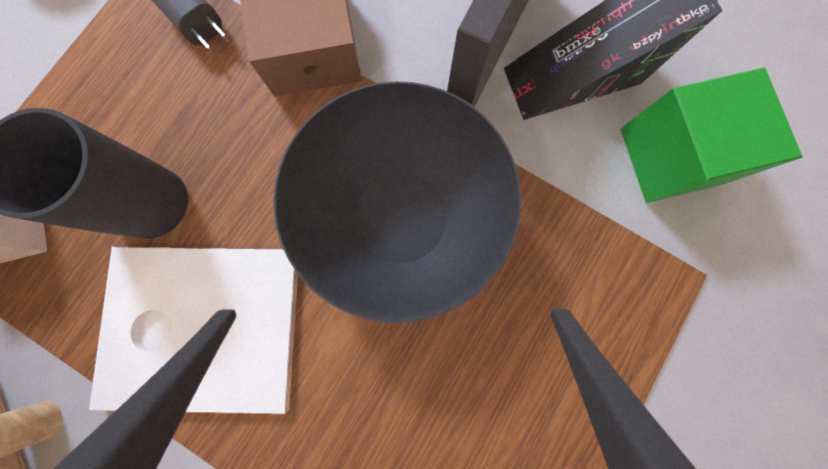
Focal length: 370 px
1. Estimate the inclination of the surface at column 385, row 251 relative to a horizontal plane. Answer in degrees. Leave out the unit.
0
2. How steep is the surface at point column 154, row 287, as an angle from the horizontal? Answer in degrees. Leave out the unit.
0
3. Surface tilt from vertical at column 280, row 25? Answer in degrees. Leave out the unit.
90
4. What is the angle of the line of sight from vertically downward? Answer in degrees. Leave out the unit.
9
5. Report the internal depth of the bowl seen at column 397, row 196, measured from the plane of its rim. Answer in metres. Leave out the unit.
0.054
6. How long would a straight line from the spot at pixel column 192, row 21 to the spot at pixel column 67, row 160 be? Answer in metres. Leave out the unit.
0.114
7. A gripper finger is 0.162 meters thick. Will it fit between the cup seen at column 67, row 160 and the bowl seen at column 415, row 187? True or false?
False.
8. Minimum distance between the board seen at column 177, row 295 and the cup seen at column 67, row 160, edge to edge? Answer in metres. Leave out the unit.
0.006
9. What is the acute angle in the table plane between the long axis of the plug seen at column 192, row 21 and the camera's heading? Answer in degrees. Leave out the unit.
43
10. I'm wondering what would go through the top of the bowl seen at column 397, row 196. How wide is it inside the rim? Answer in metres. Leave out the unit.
0.121
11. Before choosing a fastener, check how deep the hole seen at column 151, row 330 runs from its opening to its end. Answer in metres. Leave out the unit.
0.007
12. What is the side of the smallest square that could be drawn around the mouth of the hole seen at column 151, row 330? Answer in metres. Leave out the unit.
0.025
